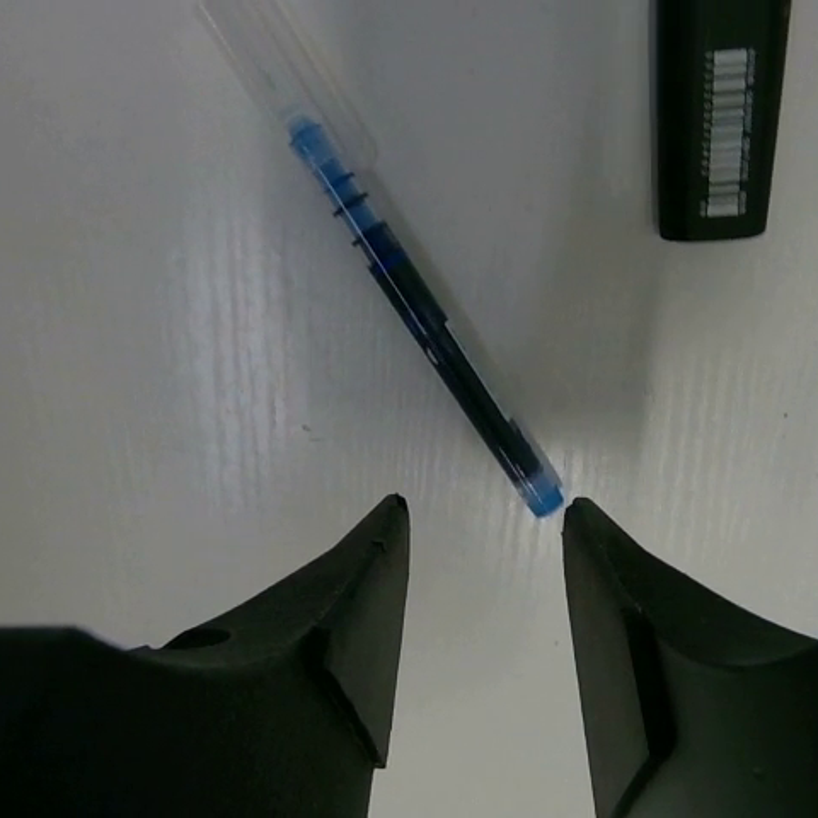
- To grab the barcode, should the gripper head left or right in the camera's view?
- Right.
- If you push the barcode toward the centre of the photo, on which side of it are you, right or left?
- Right.
